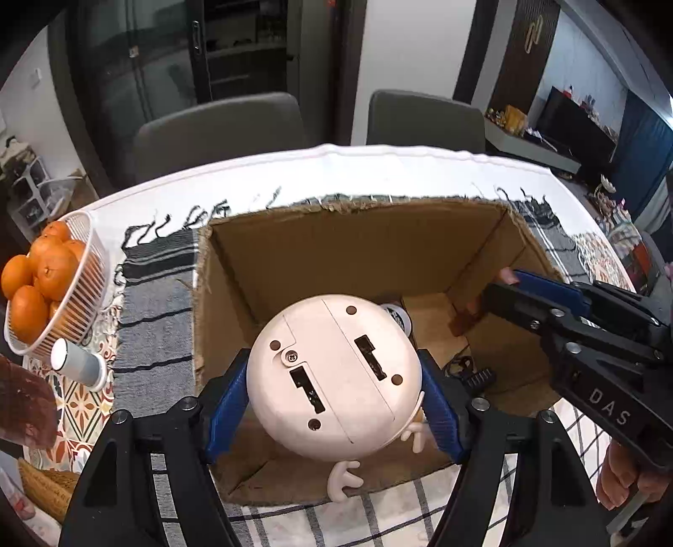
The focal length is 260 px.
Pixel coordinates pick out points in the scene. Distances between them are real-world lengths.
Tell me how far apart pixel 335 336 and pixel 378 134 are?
571mm

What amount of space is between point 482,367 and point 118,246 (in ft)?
1.772

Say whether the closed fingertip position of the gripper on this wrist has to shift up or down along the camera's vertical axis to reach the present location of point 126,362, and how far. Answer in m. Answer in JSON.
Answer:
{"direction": "down", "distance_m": 0.055}

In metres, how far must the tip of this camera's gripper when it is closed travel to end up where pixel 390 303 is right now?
0.159

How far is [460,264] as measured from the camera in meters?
0.241

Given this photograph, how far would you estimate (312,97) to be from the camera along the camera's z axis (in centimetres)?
120.0

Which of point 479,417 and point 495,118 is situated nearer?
point 479,417

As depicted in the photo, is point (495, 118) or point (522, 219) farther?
point (495, 118)

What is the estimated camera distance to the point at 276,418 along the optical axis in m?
0.079

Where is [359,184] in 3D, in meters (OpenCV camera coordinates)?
(0.043, -0.171, 0.409)

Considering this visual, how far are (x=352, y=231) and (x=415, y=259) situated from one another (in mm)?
76

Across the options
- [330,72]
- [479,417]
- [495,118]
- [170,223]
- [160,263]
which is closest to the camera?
[479,417]

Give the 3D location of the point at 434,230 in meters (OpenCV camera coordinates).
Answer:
(0.078, -0.043, 0.187)

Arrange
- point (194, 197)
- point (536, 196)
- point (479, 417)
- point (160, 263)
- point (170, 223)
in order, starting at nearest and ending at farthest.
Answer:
point (479, 417), point (160, 263), point (170, 223), point (194, 197), point (536, 196)

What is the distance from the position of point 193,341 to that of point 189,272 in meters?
0.234

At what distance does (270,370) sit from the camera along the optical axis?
8.8 centimetres

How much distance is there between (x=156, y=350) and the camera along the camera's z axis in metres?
0.237

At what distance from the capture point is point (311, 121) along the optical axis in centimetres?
133.9

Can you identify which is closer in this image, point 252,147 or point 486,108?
point 252,147

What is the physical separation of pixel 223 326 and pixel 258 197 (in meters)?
0.291

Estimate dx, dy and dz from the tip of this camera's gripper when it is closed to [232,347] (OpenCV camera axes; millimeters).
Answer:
(-62, 3, 18)

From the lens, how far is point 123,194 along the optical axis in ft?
1.271

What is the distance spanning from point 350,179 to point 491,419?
417mm

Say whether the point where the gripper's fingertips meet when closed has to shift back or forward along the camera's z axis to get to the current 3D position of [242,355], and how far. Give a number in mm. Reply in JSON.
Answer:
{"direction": "back", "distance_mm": 26}

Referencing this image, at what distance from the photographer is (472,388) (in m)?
0.200

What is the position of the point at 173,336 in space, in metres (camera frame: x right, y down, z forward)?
(-0.181, 0.057, 0.249)

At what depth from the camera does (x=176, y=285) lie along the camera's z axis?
284mm
